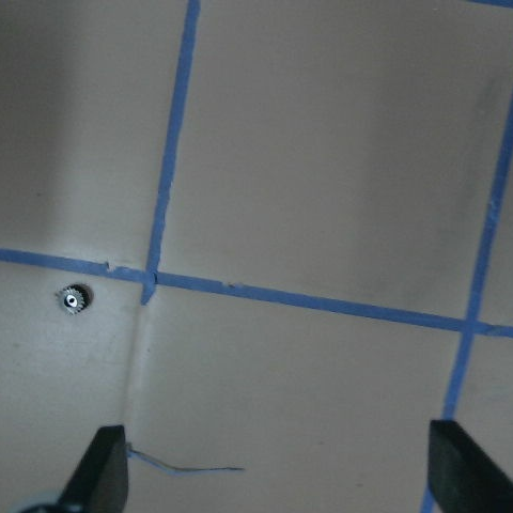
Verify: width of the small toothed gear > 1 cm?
yes
